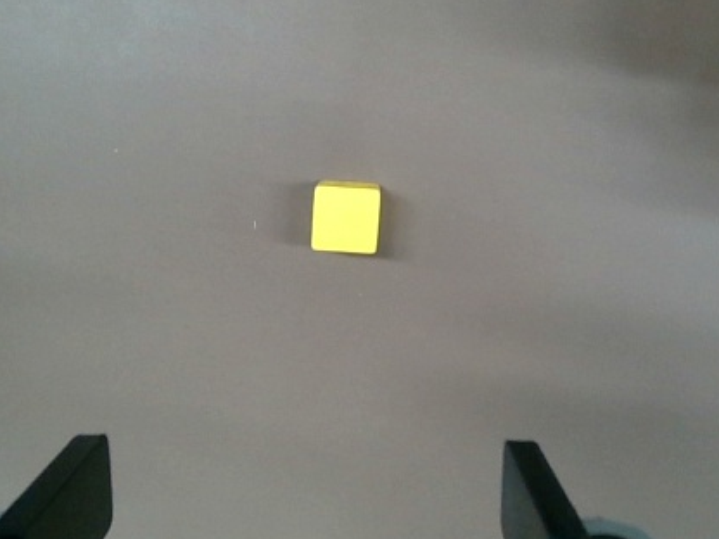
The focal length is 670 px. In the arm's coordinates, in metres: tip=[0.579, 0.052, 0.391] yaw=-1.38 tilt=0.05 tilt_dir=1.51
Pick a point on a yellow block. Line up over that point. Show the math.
Yellow block: at (346, 206)
Spot straight below the gripper: (362, 246)
Offset right in the picture ~ -0.012 m
Offset up in the picture ~ 0.030 m
Picture right, in the arm's axes = (cos(yaw), sin(yaw)) = (cos(-1.38), sin(-1.38)) = (0.190, -0.982)
Picture up, in the arm's axes = (-sin(yaw), cos(yaw)) = (0.982, 0.190)
Move = offset right * picture right + offset up * picture up = -0.012 * (0.190, -0.982) + 0.030 * (0.982, 0.190) = (0.027, 0.017) m
New position = tip + move = (0.579, 0.052) + (0.027, 0.017) = (0.606, 0.069) m
Distance to move = sqrt(0.027**2 + 0.017**2) = 0.032 m
Already lined up (within 0.02 m)? 0.032 >= 0.02, so no
